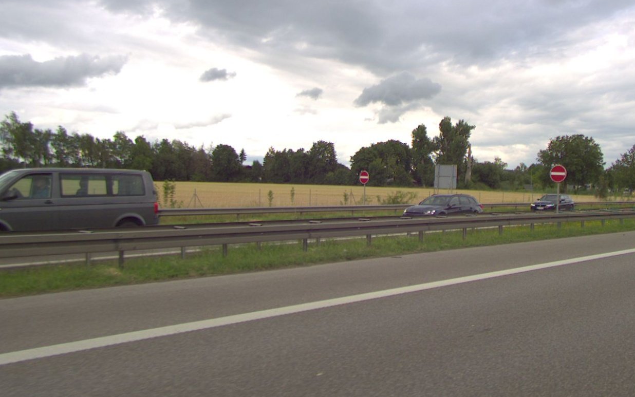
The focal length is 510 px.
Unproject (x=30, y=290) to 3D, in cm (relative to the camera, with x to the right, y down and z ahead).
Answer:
(-401, 124, 733)

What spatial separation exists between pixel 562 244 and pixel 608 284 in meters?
6.40

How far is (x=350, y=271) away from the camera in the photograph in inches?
367

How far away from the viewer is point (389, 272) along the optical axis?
9.12 metres

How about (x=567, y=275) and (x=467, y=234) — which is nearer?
(x=567, y=275)

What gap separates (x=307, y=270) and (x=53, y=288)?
4050mm

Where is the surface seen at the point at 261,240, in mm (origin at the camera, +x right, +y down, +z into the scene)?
(-1110, 795, 10256)

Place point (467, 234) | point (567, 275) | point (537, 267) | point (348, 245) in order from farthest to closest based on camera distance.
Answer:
point (467, 234) → point (348, 245) → point (537, 267) → point (567, 275)

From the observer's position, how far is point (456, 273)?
903cm

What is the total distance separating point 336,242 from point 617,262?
673 cm

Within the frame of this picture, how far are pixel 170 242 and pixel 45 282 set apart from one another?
2.04 m

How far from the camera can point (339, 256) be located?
1100 centimetres

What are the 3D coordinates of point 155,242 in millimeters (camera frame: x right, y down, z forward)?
(-2770, 729, 8905)

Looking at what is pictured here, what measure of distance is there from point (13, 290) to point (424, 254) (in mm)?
7894

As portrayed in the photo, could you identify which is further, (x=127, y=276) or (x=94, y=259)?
(x=94, y=259)

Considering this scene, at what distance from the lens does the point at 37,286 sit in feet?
24.3

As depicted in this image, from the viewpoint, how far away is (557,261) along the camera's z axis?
10816mm

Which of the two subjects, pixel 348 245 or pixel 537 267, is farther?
pixel 348 245

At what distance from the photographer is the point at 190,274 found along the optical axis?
8759mm

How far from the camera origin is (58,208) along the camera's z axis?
1206cm

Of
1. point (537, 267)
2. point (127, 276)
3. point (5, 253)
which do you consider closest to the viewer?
point (5, 253)

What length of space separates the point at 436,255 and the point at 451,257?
1.21 ft

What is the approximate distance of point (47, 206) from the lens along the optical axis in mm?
11901
